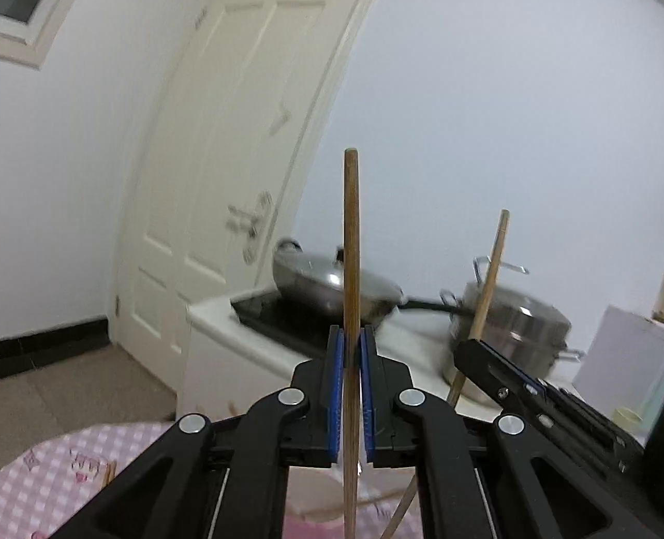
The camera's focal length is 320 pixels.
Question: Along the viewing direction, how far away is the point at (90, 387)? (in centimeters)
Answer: 109.2 centimeters

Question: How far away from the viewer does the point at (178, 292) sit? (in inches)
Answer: 50.2 inches

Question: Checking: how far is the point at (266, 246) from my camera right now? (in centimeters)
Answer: 109.9 centimeters

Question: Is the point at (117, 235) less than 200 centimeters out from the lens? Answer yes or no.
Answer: yes

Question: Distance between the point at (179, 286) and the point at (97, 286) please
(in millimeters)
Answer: 613 millimeters

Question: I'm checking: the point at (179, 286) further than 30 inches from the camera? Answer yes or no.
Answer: yes

